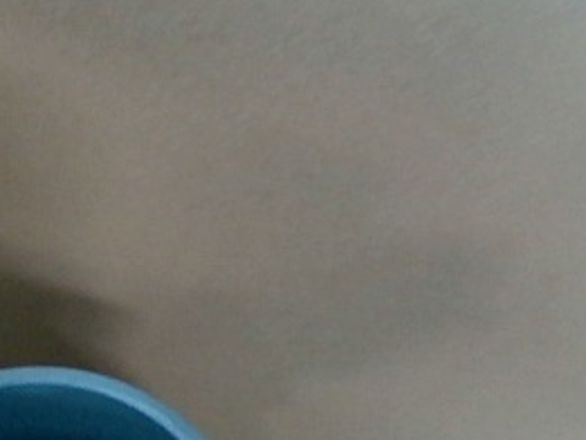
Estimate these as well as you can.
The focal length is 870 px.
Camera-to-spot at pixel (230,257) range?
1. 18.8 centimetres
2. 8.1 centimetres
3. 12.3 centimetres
1
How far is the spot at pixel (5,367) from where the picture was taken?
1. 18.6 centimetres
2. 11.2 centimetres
1
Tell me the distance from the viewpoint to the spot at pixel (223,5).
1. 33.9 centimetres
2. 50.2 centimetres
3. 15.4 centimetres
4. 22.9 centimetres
3
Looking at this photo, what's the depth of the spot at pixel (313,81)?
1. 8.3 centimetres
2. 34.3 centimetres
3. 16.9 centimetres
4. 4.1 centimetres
3
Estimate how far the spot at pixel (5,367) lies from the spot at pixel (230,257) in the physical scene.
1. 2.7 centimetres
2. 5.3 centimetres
2
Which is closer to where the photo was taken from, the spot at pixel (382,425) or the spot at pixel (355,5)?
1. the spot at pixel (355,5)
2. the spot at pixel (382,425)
1
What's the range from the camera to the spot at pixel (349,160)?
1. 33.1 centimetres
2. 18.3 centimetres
2
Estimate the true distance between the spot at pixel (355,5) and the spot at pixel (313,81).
1.7 centimetres
